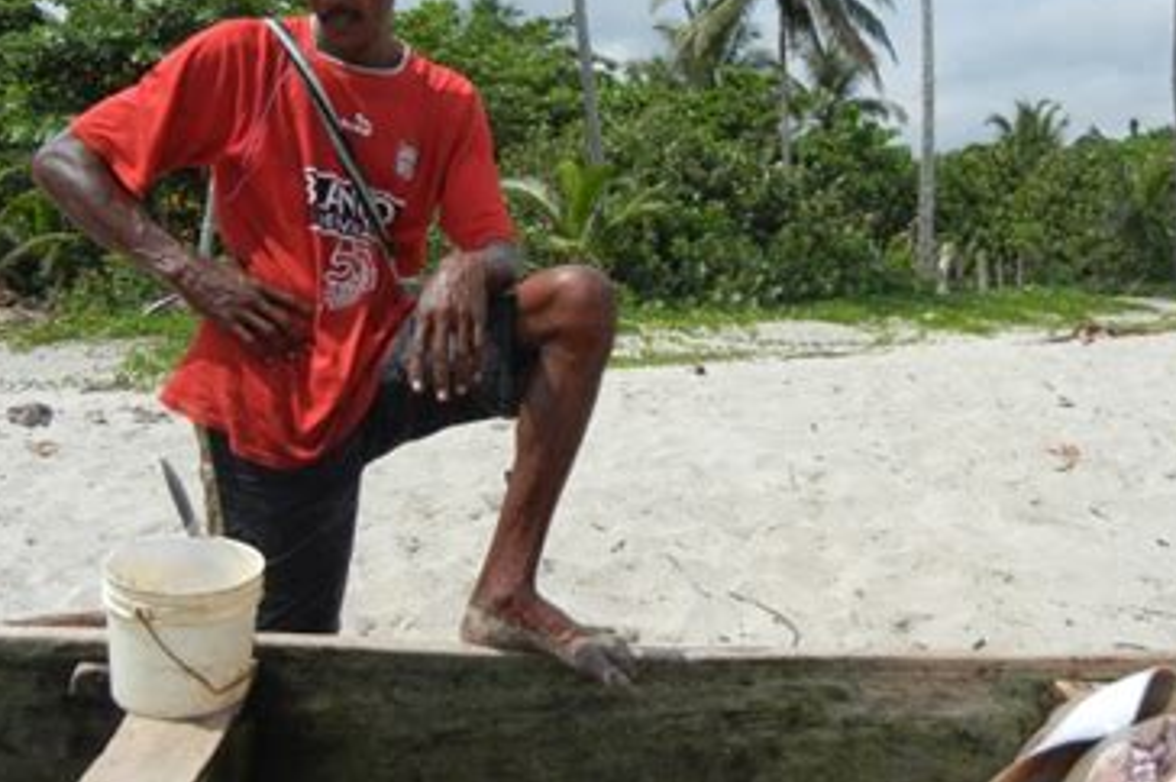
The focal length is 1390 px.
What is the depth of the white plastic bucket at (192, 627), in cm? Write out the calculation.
Opposite edges: (182, 536), (182, 721)
Real size ~ 29.5 cm
Size in pixels = 721 - 536 = 185 px
Distance from the camera = focal length * real size / size in pixels = 1390 * 29.5 / 185 = 221.6 cm
